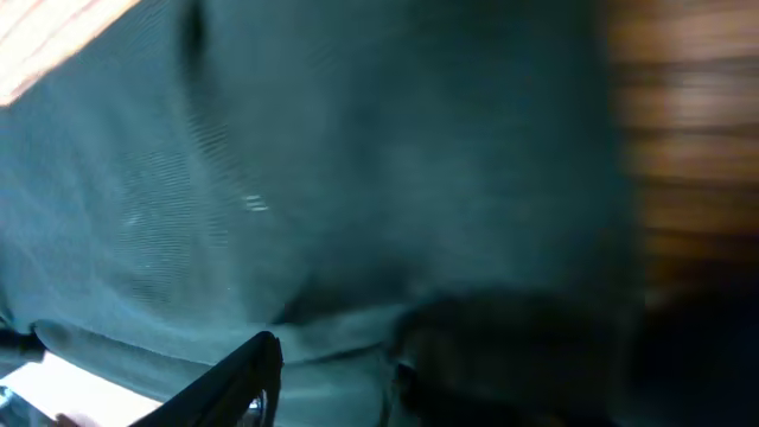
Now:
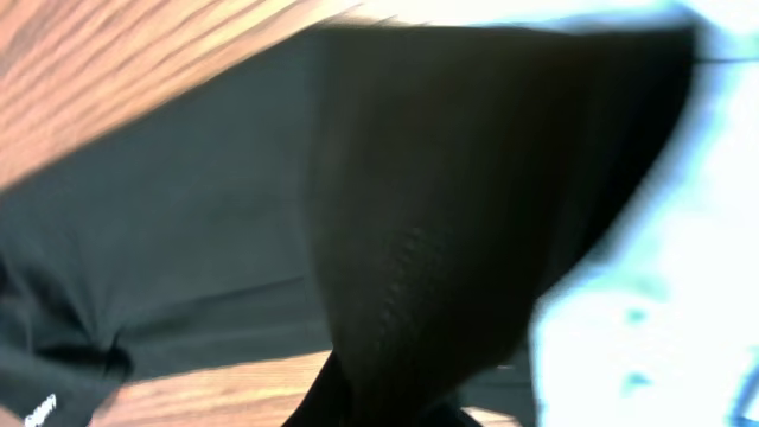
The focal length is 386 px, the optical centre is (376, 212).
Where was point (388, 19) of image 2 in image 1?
out of view
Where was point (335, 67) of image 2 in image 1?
out of view
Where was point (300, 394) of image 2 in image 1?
out of view
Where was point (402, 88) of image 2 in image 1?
out of view
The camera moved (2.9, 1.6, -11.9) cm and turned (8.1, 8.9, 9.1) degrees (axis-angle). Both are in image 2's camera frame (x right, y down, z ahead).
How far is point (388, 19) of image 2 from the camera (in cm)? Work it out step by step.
Same point in image 1: out of view, so can't triangulate
Depth by eye ≈ 16.1 cm
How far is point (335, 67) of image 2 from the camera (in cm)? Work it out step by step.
Same point in image 1: out of view, so can't triangulate
Depth by eye ≈ 17.4 cm
